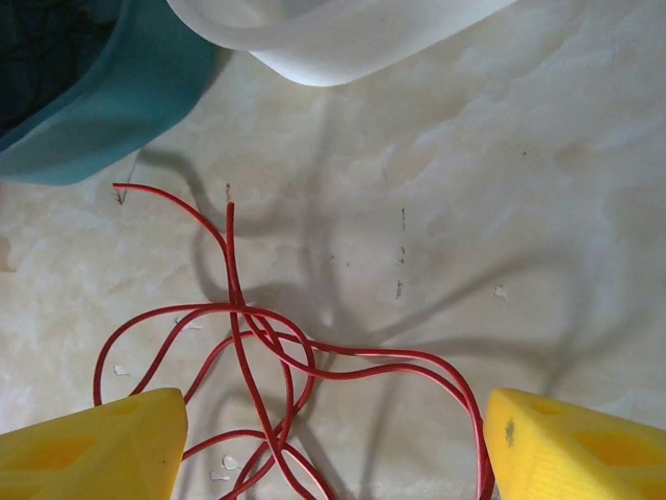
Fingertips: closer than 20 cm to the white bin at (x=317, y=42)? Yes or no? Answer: Yes.
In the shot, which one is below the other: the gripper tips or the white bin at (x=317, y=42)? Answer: The gripper tips.
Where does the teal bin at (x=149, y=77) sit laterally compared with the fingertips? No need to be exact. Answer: Left: 8 cm.
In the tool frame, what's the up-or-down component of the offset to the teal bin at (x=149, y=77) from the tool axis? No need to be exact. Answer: Up: 7 cm.
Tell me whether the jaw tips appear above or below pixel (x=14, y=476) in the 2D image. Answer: Above.
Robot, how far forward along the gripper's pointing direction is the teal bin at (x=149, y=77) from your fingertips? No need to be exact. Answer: About 12 cm.
